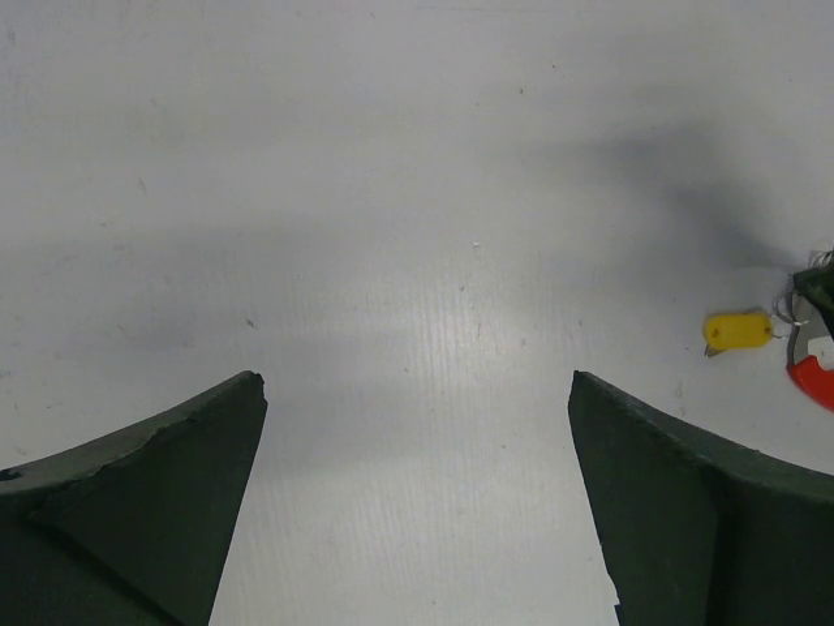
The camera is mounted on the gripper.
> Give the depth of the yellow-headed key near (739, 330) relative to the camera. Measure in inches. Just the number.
12.9
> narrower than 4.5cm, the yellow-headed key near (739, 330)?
Yep.
